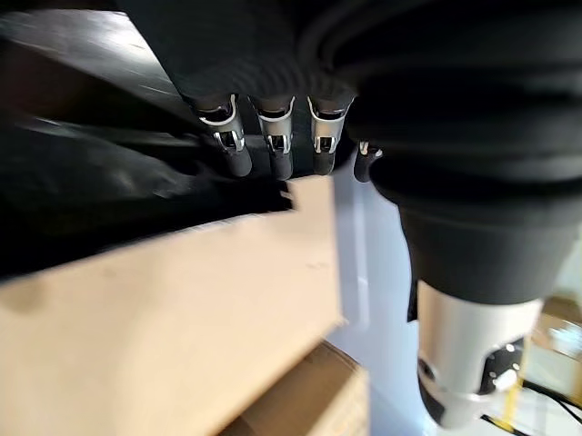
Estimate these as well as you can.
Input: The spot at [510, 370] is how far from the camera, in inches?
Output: 2.9
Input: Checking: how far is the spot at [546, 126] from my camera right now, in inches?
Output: 1.7
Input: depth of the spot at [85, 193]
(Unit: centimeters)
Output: 13.4
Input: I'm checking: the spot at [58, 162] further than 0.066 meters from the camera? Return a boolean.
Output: true
